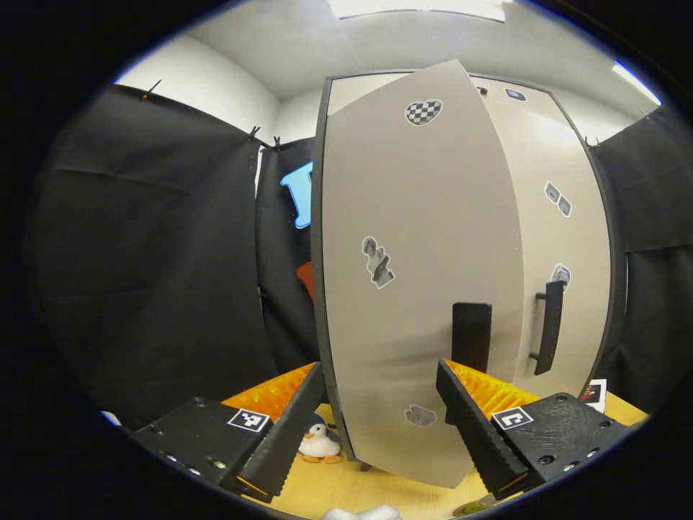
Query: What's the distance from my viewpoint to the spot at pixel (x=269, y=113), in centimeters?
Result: 142.3 cm.
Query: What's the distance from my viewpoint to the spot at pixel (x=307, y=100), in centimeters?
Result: 142.3 cm.
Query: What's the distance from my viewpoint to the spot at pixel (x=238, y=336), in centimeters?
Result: 77.2 cm.
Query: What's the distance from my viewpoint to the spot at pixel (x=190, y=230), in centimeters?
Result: 64.6 cm.
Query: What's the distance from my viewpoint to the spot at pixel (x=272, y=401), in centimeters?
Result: 9.2 cm.
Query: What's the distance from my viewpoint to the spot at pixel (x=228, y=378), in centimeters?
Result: 67.2 cm.
